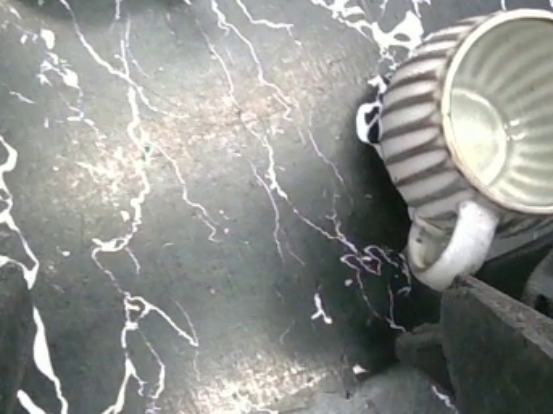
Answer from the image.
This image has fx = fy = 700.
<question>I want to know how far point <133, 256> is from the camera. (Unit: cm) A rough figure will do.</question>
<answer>33cm</answer>
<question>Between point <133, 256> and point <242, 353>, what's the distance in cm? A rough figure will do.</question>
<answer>7cm</answer>
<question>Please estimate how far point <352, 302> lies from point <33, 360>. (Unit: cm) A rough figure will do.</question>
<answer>15cm</answer>
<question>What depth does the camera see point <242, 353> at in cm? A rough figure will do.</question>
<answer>33cm</answer>
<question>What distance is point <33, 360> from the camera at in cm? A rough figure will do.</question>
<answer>31cm</answer>
